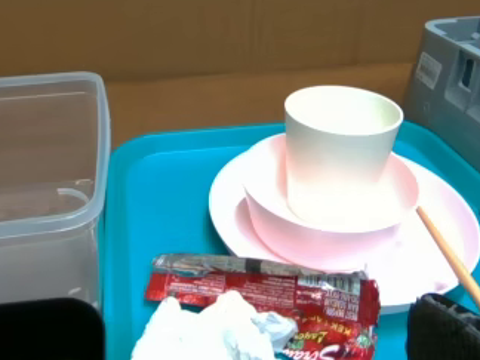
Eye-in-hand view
the tissue at pixel [208, 348] depth - 0.23 m
the wrapper at pixel [267, 286] offset from gripper (L/R) - Right 0.05 m
planar fingertip move to the tissue at pixel [208, 348] - Right 0.01 m and down 0.11 m
remaining fingertip advance to the cup at pixel [341, 151] - 0.20 m
the cup at pixel [341, 151] lateral displacement from the fingertips - Right 0.10 m
remaining stroke from the gripper tips to the wrapper at pixel [267, 286] - 0.14 m
